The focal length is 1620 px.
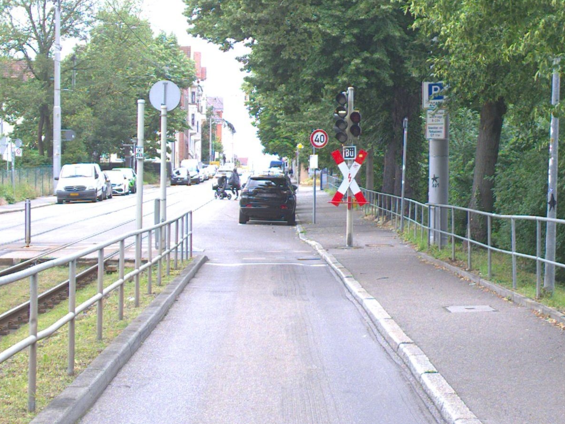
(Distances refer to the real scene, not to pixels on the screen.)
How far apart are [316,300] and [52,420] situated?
38.0 feet

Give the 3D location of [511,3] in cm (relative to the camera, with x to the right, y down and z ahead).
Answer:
(198, -179, 1392)

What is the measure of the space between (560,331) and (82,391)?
19.3ft

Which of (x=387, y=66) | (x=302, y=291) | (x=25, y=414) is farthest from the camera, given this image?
(x=387, y=66)

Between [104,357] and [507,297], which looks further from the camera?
[507,297]

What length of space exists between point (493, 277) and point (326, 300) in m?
2.74

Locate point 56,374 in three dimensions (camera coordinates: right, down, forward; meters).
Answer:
(-1.76, 1.26, 12.67)

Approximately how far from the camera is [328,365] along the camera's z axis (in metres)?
13.8

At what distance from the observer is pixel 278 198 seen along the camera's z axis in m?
51.3

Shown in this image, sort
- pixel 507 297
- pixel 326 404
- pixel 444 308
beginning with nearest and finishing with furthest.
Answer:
pixel 326 404
pixel 444 308
pixel 507 297

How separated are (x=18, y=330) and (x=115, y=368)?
8.97 m

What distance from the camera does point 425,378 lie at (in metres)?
12.8

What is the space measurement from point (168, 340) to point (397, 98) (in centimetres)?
3101

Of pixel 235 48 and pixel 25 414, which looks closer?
pixel 25 414

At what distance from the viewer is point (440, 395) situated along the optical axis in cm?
1176

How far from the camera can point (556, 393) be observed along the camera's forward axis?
1149cm

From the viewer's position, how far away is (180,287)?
21447 mm

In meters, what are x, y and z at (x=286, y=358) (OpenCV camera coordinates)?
(0.03, 1.28, 14.32)

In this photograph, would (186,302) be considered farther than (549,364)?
Yes

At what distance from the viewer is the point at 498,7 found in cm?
1379

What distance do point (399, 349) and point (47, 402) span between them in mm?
5225

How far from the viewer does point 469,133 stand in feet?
128

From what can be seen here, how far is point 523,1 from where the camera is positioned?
13.8 meters
